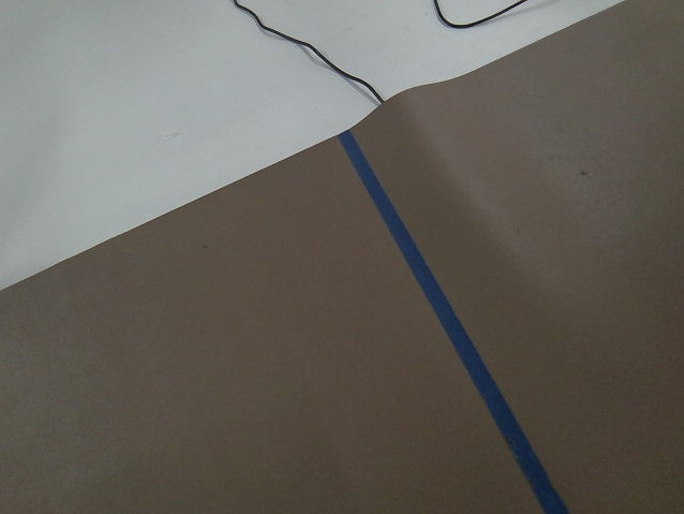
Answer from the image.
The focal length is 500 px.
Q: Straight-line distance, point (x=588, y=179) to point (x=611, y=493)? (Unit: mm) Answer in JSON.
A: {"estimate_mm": 180}
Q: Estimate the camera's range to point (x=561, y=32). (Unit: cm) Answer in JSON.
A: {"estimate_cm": 37.1}
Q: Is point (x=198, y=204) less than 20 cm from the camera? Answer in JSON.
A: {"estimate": false}
